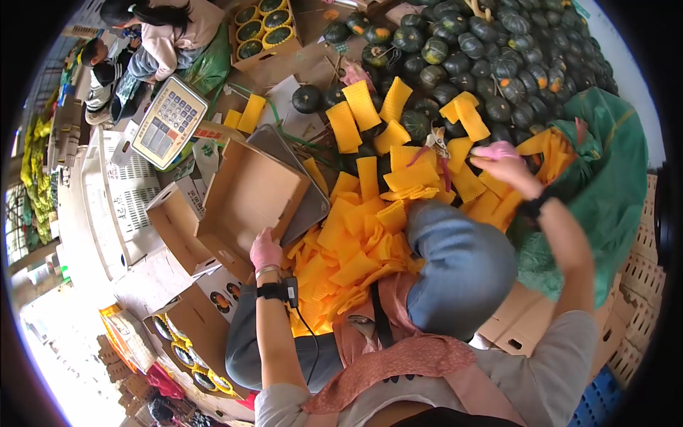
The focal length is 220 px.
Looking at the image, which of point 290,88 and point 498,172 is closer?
point 498,172

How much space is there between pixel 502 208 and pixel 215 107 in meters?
1.053

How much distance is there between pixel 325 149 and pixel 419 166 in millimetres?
298

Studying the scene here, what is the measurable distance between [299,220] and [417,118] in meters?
0.436

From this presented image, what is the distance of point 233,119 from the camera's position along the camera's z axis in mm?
668

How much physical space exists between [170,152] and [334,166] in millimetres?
488

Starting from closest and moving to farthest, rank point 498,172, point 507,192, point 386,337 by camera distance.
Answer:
point 498,172 < point 386,337 < point 507,192

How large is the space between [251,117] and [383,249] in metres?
0.599

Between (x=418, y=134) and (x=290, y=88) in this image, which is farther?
(x=290, y=88)

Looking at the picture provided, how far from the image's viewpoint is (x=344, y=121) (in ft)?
1.848

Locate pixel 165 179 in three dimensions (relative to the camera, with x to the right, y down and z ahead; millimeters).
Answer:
(-807, -173, 777)

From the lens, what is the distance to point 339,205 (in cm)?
57.2

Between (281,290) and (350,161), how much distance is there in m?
0.400

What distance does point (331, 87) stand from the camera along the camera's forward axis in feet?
1.954

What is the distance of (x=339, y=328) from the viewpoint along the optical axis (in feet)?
1.726

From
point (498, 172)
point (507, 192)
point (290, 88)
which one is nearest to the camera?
point (498, 172)

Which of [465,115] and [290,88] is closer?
[465,115]

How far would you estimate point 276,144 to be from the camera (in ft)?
1.911

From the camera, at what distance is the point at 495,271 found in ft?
0.758

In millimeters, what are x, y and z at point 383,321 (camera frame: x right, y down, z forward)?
(107, 241, 452)

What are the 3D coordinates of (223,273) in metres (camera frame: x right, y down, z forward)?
(-0.403, 0.203, 0.682)

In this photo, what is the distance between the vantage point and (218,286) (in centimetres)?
62.4

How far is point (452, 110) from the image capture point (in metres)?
0.503
